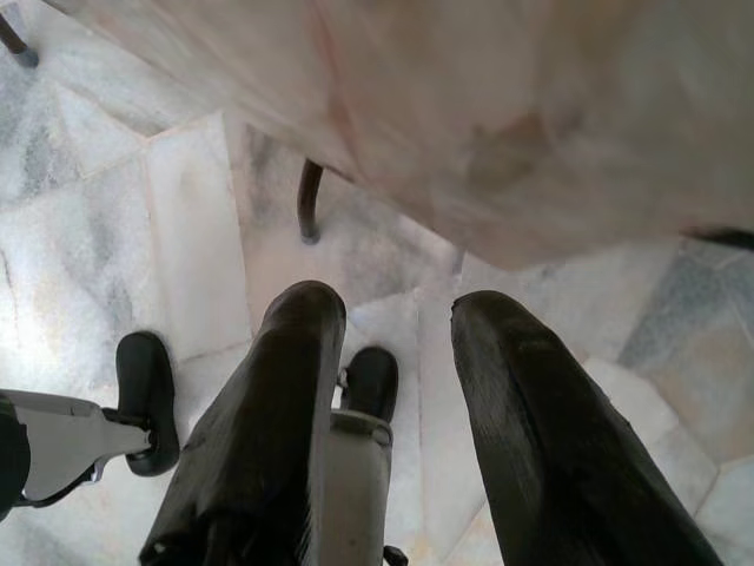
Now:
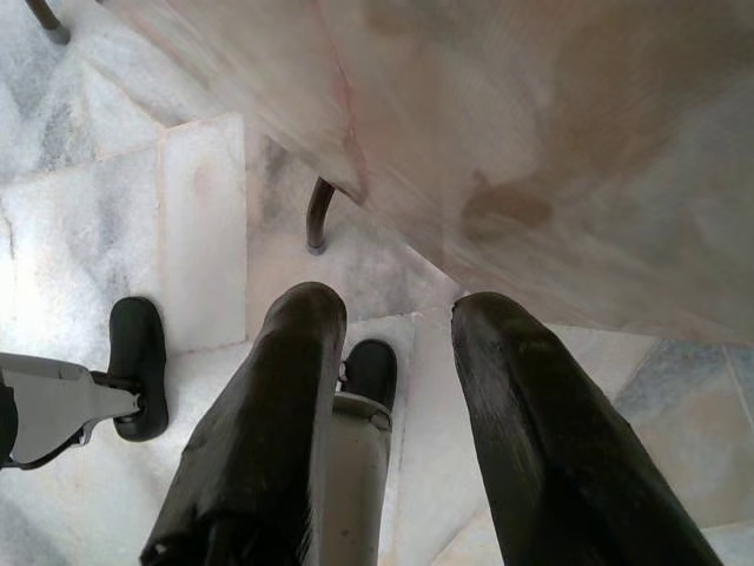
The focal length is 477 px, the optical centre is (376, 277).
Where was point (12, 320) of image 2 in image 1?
[17, 347]
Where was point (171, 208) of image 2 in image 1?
[161, 216]
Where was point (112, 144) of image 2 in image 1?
[95, 160]
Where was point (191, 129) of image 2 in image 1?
[171, 135]
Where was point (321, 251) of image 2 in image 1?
[315, 240]
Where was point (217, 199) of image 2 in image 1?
[206, 202]
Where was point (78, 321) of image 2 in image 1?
[83, 340]
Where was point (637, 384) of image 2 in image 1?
[643, 332]
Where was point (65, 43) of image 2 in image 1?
[34, 65]
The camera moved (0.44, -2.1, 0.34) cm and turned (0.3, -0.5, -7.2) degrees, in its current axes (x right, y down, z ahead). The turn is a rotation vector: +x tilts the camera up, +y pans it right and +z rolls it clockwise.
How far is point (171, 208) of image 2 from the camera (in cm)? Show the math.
Same point in image 1: (161, 216)
Lens distortion: small
Without the rotation = (161, 216) rotated by (-0.3, 0.5, 7.2) degrees = (175, 193)
Shift in y = 193 − 208 = -15 px
Pixels from centre = 193 − 277 = -84 px
Depth = (focal length × move down − pixels from centre × move ahead) ÷ shift = (477 × (-2.1) − (-84) × 0.34) ÷ (-15) = (-1001.7 − (-28.56)) ÷ (-15) = -973.14 ÷ (-15) = 64.9 cm
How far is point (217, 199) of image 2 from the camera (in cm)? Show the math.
Same point in image 1: (206, 202)
Lens distortion: small
Without the rotation = (206, 202) rotated by (-0.3, 0.5, 7.2) degrees = (221, 184)
Shift in y = 184 − 199 = -15 px
Pixels from centre = 184 − 277 = -93 px
Depth = (focal length × move down − pixels from centre × move ahead) ÷ shift = (477 × (-2.1) − (-93) × 0.34) ÷ (-15) = (-1001.7 − (-31.62)) ÷ (-15) = -970.08 ÷ (-15) = 64.7 cm
